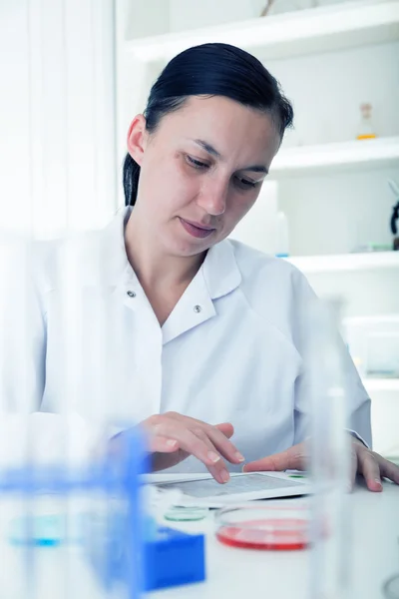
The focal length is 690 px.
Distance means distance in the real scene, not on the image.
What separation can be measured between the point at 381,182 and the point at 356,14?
543 millimetres

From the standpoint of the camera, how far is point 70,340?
30cm

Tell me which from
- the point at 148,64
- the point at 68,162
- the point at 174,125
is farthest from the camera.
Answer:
the point at 148,64

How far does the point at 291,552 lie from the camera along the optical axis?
48 centimetres

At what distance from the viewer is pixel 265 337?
1168 millimetres

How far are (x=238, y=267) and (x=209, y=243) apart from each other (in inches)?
7.0

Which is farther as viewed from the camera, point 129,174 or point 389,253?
point 389,253

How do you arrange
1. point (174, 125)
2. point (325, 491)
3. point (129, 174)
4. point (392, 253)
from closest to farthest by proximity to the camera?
point (325, 491)
point (174, 125)
point (129, 174)
point (392, 253)

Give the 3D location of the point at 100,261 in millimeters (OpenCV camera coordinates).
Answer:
(-45, -17, 311)

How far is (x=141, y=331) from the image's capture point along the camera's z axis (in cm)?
107

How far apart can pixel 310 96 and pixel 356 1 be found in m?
0.36

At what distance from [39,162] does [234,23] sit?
6.78 feet

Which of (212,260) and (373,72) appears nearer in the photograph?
(212,260)

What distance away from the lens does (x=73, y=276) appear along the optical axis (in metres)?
0.30

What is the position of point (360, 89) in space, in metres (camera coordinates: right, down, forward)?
(0.55, -0.72, 2.38)

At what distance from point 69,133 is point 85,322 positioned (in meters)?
0.24

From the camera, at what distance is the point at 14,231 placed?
0.32 metres

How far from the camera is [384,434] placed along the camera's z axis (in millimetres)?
2312

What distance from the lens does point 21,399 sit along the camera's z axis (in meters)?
0.31

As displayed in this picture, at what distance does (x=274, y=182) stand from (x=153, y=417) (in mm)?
1711

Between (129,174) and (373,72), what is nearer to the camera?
(129,174)

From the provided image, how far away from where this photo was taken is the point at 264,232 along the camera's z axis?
230cm

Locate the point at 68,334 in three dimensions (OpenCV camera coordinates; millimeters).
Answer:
(-56, 15, 296)
